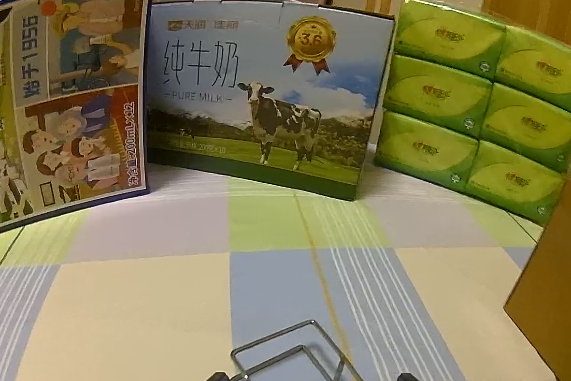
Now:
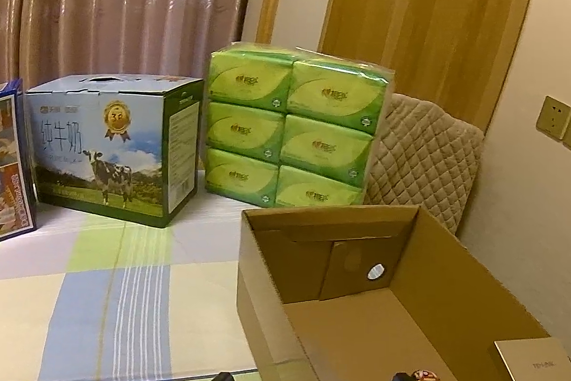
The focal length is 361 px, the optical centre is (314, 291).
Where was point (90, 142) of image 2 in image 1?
[254, 71]
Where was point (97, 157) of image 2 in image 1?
[263, 93]
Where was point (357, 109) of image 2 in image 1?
[570, 90]
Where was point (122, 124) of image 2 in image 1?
[319, 48]
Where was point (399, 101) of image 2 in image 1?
hidden
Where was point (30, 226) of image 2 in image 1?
[142, 186]
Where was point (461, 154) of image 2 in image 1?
out of view
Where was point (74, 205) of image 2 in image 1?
[204, 165]
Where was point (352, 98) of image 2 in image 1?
[567, 77]
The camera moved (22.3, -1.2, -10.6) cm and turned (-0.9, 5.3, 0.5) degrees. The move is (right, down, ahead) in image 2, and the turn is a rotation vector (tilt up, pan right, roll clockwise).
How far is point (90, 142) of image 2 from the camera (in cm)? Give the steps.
Same point in image 1: (254, 71)
Lens distortion: too large to triangulate
Depth by eye ≈ 39.9 cm
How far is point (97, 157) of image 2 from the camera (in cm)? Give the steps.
Same point in image 1: (263, 93)
Lens distortion: too large to triangulate
Depth by eye ≈ 41.4 cm
